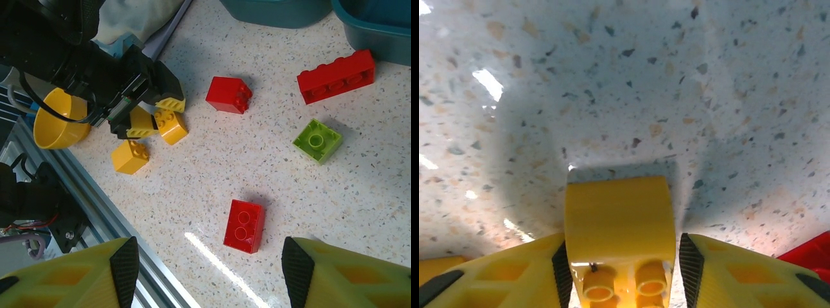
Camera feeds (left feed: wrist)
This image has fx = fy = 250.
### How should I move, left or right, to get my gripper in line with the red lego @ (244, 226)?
right

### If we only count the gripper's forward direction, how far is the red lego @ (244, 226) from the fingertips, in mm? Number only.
127

